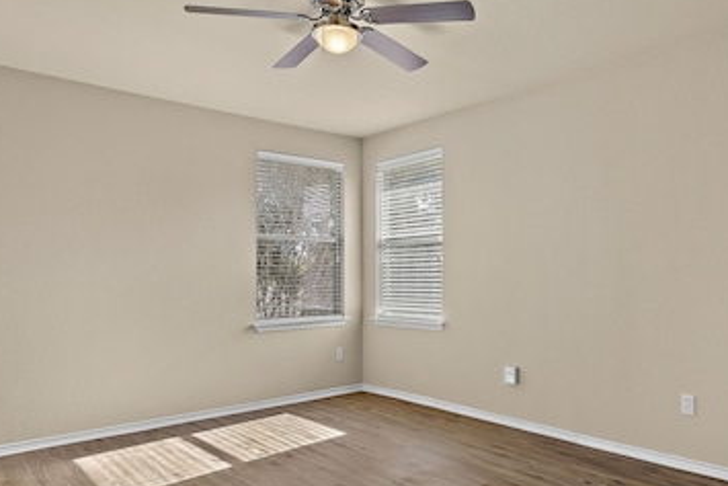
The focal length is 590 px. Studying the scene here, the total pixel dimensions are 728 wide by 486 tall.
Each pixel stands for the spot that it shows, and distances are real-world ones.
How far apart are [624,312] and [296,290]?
295 cm

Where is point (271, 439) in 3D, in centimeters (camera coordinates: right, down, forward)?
(-63, 139, 417)

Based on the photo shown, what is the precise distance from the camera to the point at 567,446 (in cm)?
375

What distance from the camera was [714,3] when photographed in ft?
9.33

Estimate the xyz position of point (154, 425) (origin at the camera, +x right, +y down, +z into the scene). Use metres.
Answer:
(-1.56, 1.40, 4.60)

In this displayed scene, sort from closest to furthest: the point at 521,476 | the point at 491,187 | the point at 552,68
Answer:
1. the point at 521,476
2. the point at 552,68
3. the point at 491,187

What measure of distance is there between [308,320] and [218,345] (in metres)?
0.86

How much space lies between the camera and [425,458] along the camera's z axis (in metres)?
3.62

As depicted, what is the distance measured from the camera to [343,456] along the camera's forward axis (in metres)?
3.72

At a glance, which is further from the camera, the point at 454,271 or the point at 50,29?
the point at 454,271

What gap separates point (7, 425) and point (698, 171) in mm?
4590

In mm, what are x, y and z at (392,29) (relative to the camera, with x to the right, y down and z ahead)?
(180, -1181, 3350)

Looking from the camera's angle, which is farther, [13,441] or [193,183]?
[193,183]

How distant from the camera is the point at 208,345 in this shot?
490 centimetres

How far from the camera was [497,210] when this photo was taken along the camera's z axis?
448 centimetres

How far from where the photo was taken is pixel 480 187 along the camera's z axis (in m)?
4.62

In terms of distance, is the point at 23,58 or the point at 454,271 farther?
the point at 454,271

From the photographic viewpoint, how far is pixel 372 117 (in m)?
5.12

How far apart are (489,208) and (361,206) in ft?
5.35

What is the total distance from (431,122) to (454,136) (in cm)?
32

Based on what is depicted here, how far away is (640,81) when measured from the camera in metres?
3.52

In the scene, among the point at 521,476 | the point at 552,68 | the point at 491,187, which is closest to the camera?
the point at 521,476

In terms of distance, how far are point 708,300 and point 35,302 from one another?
4265 mm
